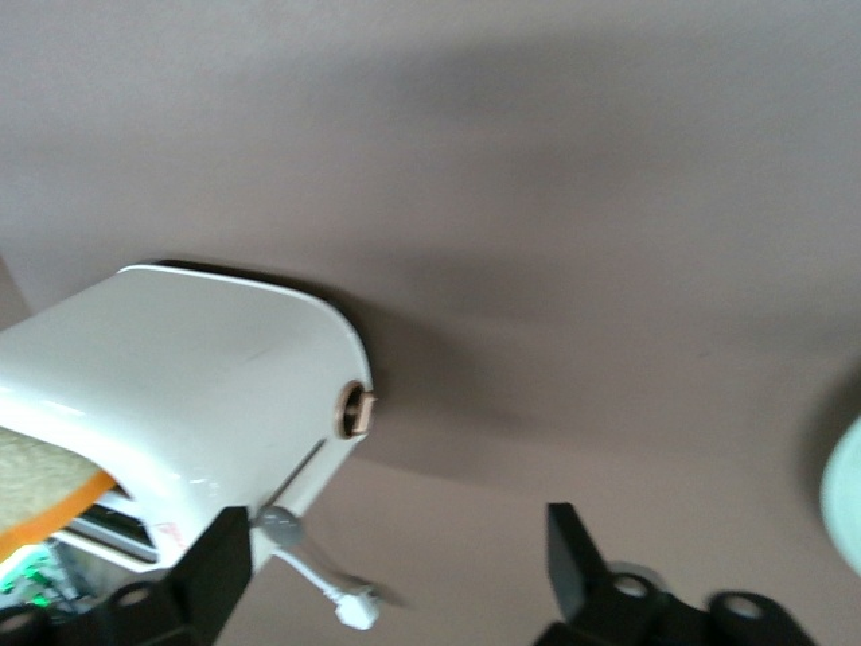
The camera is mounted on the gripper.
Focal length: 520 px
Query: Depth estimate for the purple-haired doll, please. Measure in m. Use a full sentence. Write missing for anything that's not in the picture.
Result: missing
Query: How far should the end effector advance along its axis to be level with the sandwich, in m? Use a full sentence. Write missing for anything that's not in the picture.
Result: missing
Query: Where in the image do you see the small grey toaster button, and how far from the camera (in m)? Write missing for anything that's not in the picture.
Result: (279, 522), 0.260 m
